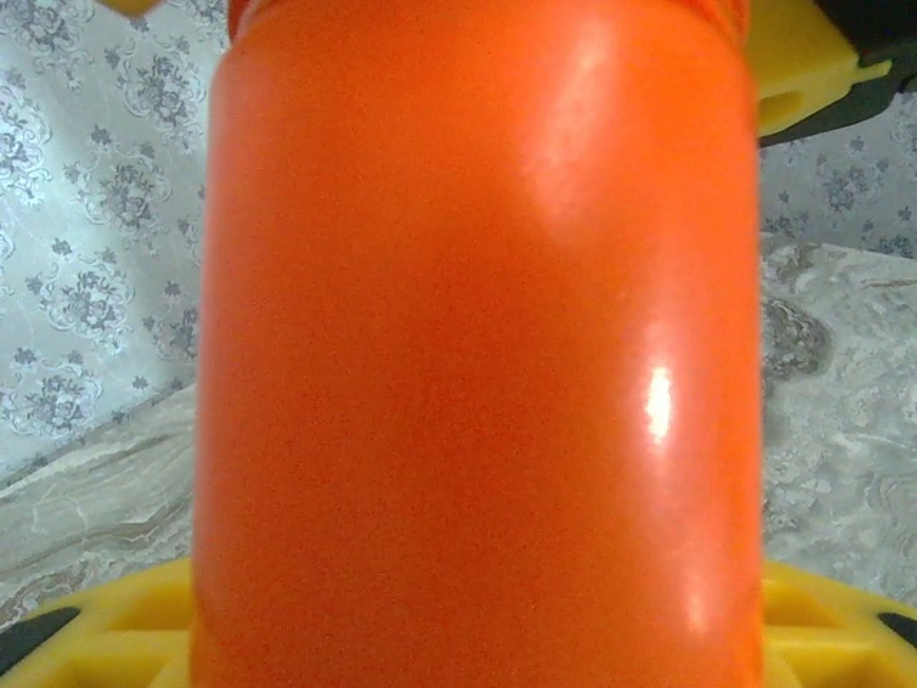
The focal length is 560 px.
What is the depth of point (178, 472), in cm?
41.1
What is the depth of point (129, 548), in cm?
35.8
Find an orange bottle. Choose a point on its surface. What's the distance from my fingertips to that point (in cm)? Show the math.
Where the fingertips would meet: pixel (473, 556), depth ≈ 9.3 cm
Orange bottle: pixel (473, 360), depth ≈ 4.5 cm
Ahead = object depth − fingertip depth = 4.5 − 9.3 = -4.8 cm
Right of the fingertips ≈ -0.1 cm
Down from the fingertips ≈ -3.4 cm
Distance = √(ahead² + right² + down²) = √((-4.8)² + (-0.1)² + (-3.4)²) = 5.9 cm
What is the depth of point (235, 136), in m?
0.052
